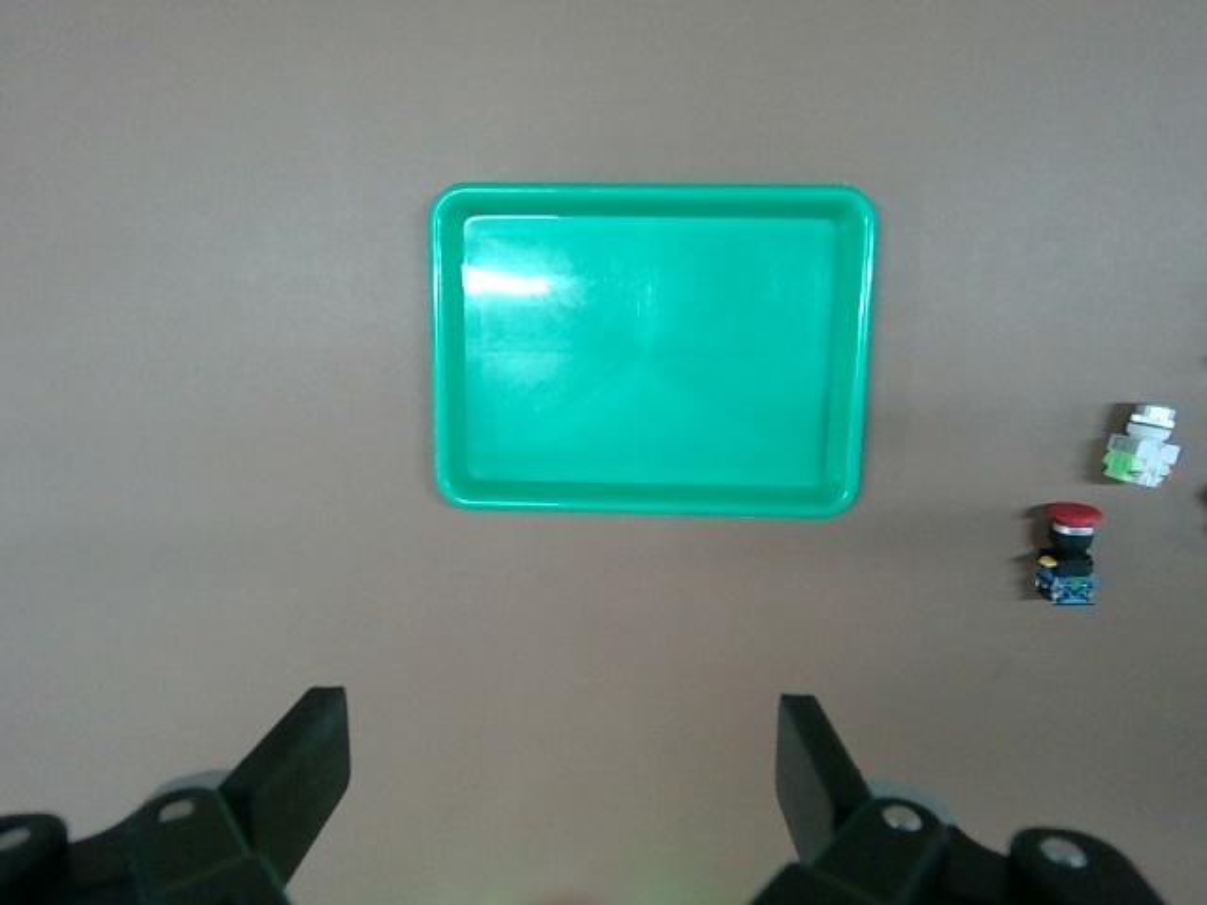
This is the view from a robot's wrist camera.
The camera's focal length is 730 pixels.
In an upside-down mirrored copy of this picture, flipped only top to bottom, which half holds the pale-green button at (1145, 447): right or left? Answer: right
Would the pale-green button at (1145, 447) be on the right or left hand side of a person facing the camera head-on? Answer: left
